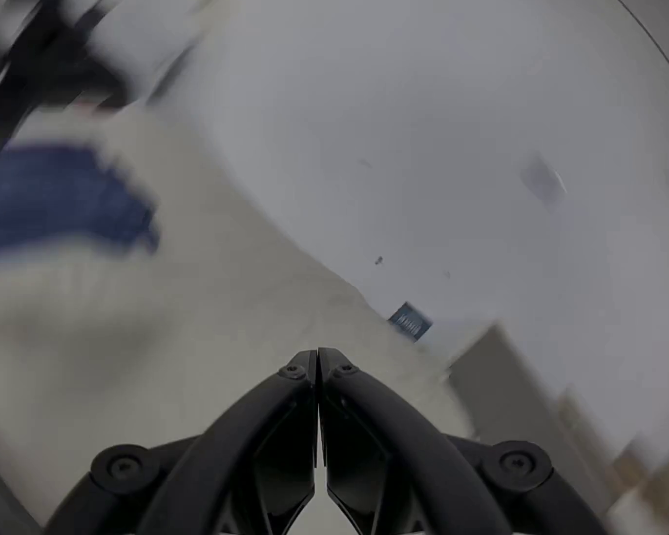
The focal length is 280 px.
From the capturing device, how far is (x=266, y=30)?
1.057 metres

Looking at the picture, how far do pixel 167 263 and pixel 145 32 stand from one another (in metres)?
1.305

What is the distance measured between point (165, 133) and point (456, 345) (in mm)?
1755

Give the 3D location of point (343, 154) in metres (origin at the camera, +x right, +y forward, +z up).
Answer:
(0.042, 1.150, 0.497)

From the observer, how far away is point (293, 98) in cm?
113.0

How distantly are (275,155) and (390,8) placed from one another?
37.56 inches

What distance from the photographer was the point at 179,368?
400 mm

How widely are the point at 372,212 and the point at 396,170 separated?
21.3 centimetres

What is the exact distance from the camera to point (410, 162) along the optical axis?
110.1 centimetres

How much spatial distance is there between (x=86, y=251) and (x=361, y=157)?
3.474 ft

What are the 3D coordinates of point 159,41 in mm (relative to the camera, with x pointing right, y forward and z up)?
(-931, 930, 1166)

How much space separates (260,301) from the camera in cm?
69.5

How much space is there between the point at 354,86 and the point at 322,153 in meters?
0.347

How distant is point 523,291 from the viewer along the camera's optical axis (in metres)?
1.123

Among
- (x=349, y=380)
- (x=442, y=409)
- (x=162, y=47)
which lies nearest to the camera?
(x=349, y=380)

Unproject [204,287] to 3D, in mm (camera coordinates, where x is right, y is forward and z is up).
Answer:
(-294, 587, -51)

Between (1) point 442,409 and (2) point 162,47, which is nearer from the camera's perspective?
(1) point 442,409

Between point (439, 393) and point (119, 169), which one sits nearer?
point (119, 169)

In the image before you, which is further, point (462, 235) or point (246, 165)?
point (246, 165)

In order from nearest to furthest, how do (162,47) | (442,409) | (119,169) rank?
(119,169), (442,409), (162,47)

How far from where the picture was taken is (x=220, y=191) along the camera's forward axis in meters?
1.064

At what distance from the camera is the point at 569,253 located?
1.031 meters

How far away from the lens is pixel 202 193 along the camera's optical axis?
92.9 cm
